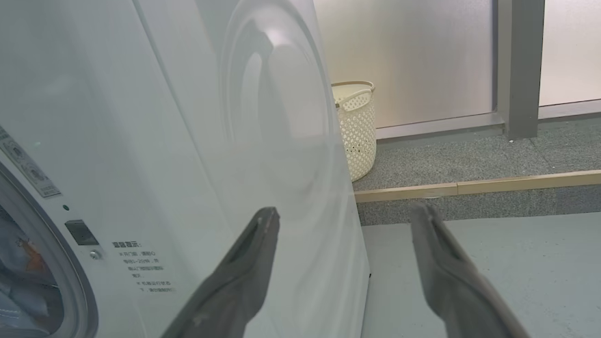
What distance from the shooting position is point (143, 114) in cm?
21.5

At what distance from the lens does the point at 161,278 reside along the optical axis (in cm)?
25.1

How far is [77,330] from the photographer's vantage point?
0.365m

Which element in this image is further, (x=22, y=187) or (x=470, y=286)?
(x=22, y=187)

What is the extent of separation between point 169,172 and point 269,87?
0.172m

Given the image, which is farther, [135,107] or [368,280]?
[368,280]

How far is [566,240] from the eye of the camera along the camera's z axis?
72.3cm

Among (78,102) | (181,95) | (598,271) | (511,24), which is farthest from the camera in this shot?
(511,24)

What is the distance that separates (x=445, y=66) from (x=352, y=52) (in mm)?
310

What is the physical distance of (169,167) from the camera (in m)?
0.231

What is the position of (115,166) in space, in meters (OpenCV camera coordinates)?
(-0.108, -0.001, 0.213)

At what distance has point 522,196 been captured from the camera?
81.7 cm

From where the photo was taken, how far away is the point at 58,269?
0.309 m

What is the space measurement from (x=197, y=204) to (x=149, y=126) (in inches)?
2.52

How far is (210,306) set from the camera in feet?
0.256

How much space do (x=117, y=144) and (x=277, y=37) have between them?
0.251 meters

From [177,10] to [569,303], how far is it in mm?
792

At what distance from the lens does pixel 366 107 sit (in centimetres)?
88.7

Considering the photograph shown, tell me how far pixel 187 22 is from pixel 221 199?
0.134m

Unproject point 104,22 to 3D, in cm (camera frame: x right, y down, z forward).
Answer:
(-10.5, -7.9, 19.4)

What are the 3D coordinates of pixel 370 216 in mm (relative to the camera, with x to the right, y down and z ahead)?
(206, 140, 974)

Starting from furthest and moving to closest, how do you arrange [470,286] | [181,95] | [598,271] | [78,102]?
[598,271], [181,95], [78,102], [470,286]
